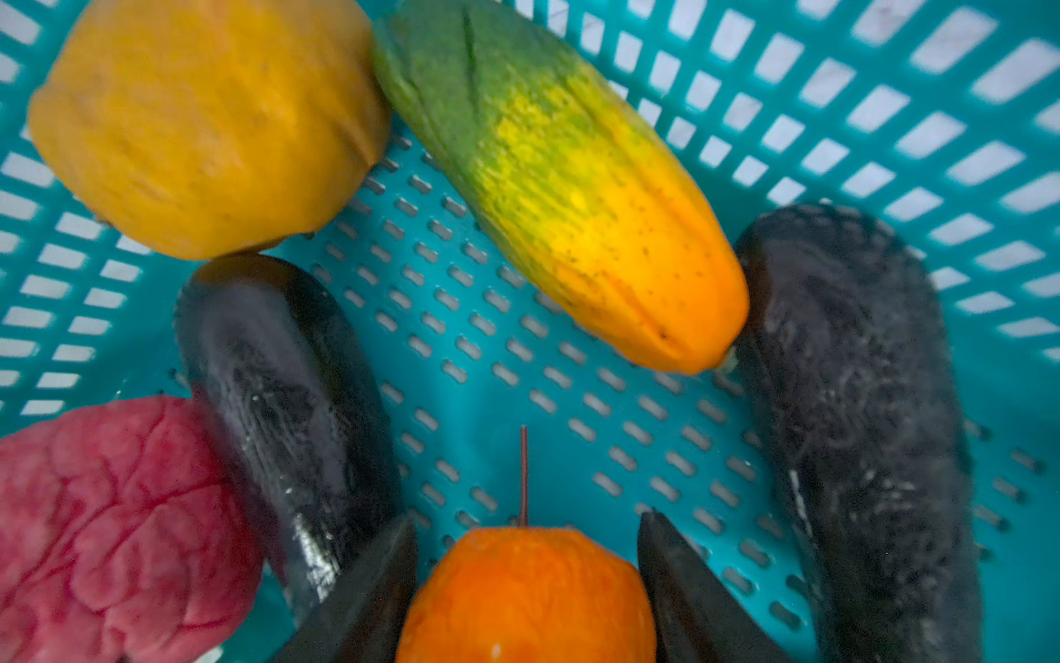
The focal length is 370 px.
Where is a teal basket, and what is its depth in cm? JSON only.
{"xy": [860, 115], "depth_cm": 7.6}
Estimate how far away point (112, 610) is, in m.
0.075
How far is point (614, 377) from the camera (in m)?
0.120
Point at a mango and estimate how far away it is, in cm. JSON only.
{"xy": [206, 120], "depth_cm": 8.4}
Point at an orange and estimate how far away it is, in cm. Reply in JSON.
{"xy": [528, 597], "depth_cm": 6.7}
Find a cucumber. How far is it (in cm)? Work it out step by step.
Location: (562, 189)
Opposite edges: (492, 239), (640, 117)
Size in pixels = √((640 - 492)² + (239 - 117)²) = 192 px
True size ≈ 4.2 cm
Depth = focal length · true size / size in pixels = 370 · 4.2 / 192 = 8.1 cm
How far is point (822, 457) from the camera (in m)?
0.083
